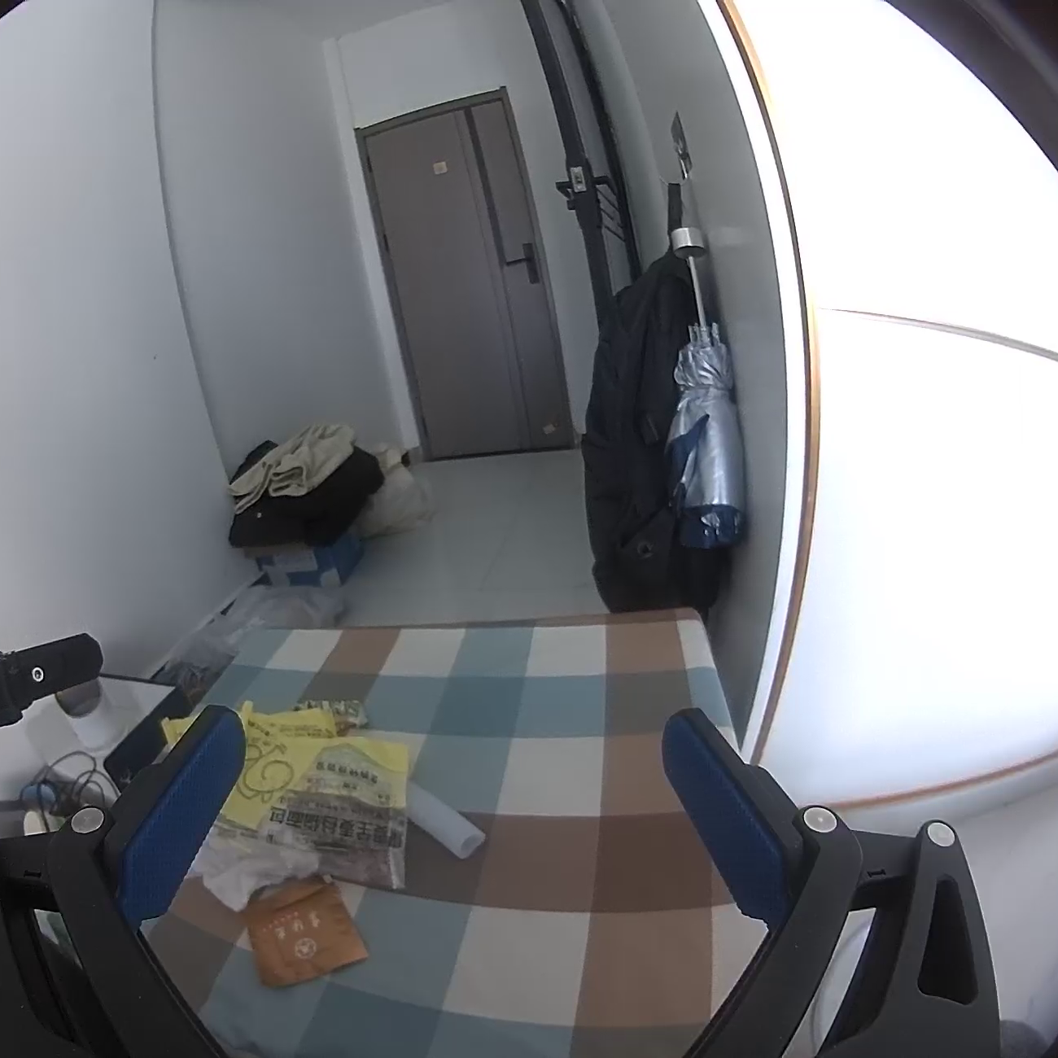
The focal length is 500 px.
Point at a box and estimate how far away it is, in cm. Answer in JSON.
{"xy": [314, 567], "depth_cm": 154.2}
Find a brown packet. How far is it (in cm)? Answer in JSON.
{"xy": [301, 927], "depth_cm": 21.5}
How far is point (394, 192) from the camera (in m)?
2.118
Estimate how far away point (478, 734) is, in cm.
33.9
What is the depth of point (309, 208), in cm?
178.5
